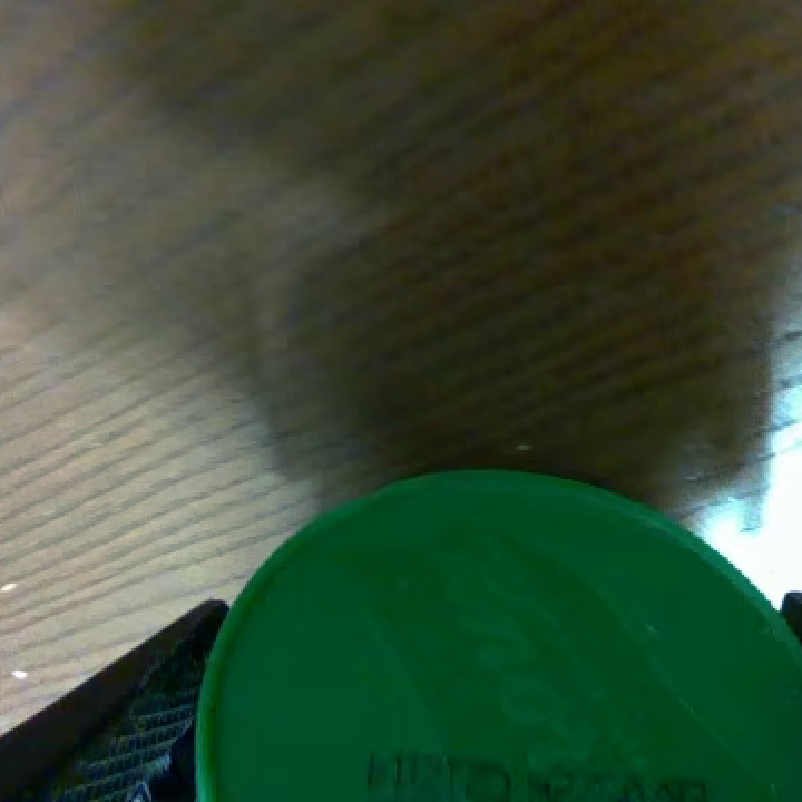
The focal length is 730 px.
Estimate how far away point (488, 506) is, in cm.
8.4
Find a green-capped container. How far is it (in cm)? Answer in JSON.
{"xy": [497, 644], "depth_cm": 7.7}
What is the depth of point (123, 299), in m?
0.10
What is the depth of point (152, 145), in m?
0.09
